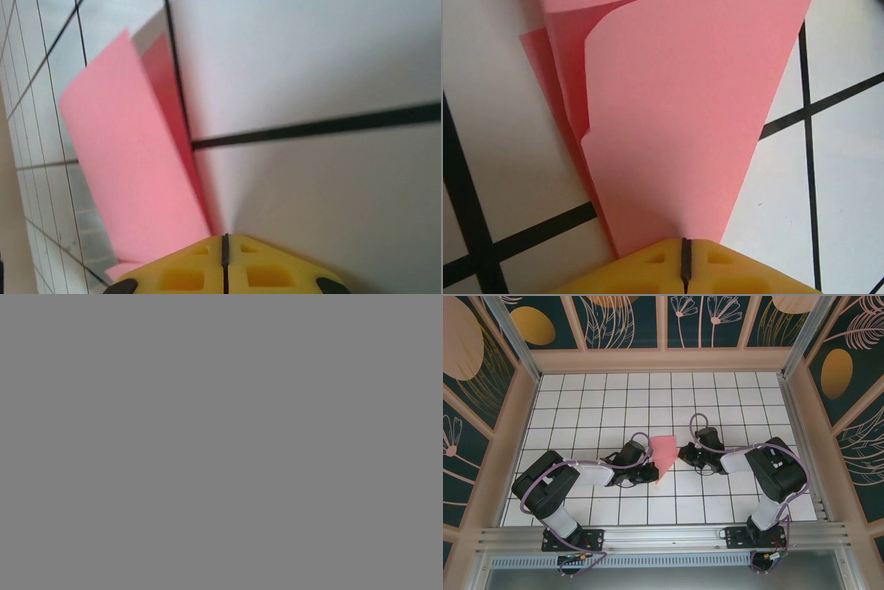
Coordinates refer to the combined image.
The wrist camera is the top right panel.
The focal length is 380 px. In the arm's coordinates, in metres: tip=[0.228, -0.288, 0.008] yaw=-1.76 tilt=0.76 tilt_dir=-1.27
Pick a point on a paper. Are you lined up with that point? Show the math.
Paper: at (682, 110)
Where the gripper would land, going straight down: (678, 254)
Error right in the image ≈ -0.001 m
Error up in the image ≈ 0.037 m
Image right, in the arm's axes = (cos(yaw), sin(yaw)) = (cos(-1.76), sin(-1.76)) = (-0.188, -0.982)
Image up, in the arm's axes = (-sin(yaw), cos(yaw)) = (0.982, -0.188)
Move = error right · image right + error up · image up = -0.001 · (-0.188, -0.982) + 0.037 · (0.982, -0.188) = (0.037, -0.006) m
New position = tip + move = (0.228, -0.288) + (0.037, -0.006) = (0.265, -0.294) m
Distance to move = √(0.037² + (-0.006)²) = 0.037 m
Lined up (within 0.02 m)? 0.037 ≥ 0.02, so no
